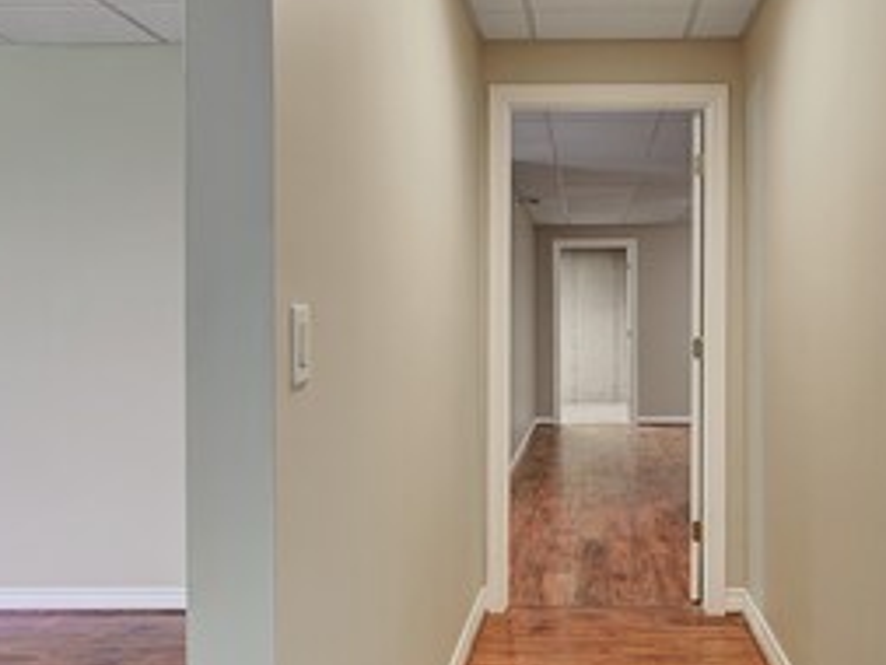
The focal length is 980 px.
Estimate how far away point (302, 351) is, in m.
1.477
